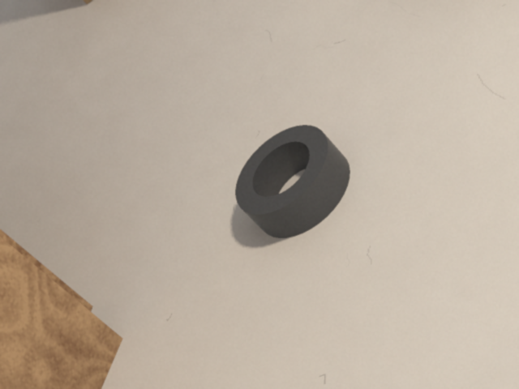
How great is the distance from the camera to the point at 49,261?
70.1 centimetres

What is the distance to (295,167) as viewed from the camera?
2.011 ft

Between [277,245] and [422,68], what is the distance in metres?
0.11

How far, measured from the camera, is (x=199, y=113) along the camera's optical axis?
702 mm

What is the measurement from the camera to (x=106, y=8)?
33.64 inches

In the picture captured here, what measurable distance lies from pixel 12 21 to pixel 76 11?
0.257 ft

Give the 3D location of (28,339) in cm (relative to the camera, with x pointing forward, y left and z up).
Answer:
(57.4, 10.3, -6.5)

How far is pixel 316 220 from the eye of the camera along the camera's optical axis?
0.58m

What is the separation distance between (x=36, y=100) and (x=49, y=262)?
0.17 m

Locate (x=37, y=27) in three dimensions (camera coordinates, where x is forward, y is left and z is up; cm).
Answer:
(90.2, 15.6, 11.7)

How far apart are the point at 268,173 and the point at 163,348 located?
0.316 ft

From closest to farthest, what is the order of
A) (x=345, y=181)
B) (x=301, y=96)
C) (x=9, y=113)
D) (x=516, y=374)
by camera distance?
1. (x=516, y=374)
2. (x=345, y=181)
3. (x=301, y=96)
4. (x=9, y=113)

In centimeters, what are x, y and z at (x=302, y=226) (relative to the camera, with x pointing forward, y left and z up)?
(58.2, -2.0, -1.5)

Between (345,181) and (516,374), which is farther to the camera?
(345,181)

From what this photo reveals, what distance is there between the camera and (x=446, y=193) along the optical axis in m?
0.54

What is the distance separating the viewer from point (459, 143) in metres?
0.56

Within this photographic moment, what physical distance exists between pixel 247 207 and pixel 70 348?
10.5 cm

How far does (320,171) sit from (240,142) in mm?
97

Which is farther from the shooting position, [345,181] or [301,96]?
[301,96]

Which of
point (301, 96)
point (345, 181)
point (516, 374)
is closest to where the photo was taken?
point (516, 374)

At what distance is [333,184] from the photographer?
0.58m

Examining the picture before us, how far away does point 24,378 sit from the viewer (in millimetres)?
569
